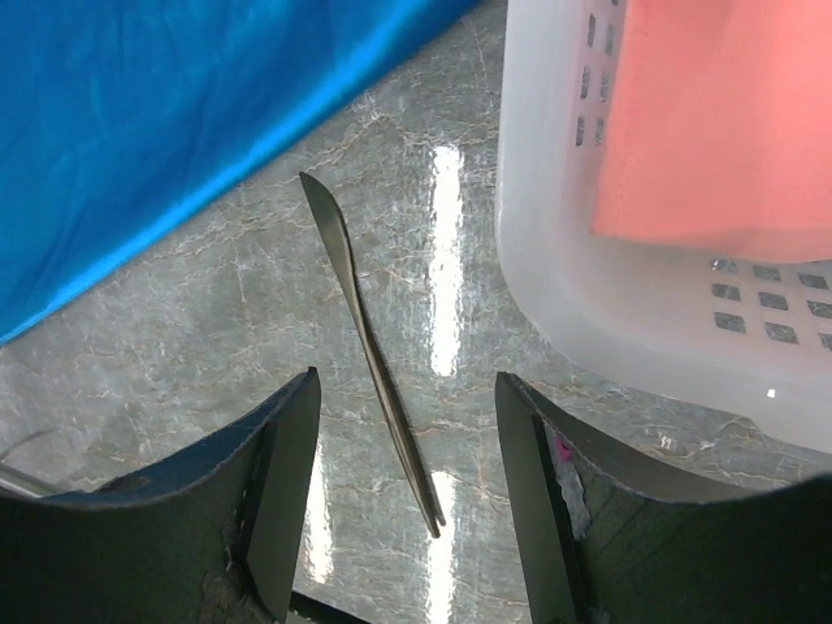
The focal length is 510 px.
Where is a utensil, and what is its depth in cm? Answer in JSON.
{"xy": [328, 215], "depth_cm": 25.6}
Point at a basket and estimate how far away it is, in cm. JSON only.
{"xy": [718, 332], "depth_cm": 11.3}
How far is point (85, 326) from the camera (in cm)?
37.1
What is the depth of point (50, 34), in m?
0.291
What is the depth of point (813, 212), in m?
0.106
